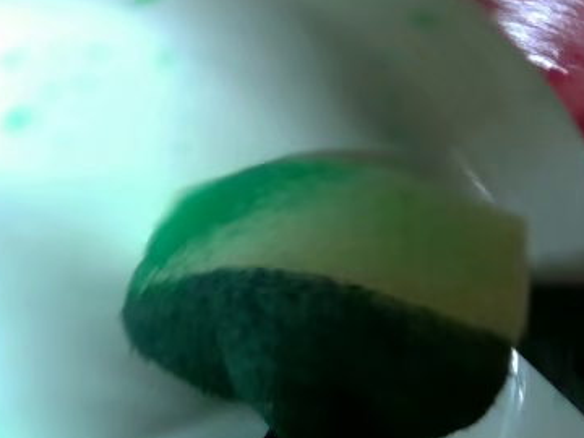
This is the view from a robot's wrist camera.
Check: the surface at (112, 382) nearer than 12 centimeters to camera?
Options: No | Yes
Yes
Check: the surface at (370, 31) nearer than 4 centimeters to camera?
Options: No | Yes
No
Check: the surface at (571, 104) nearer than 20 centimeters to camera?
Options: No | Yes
Yes
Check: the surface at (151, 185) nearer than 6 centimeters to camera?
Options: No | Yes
No
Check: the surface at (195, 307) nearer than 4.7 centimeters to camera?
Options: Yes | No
No
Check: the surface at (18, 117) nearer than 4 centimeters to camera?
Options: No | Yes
No
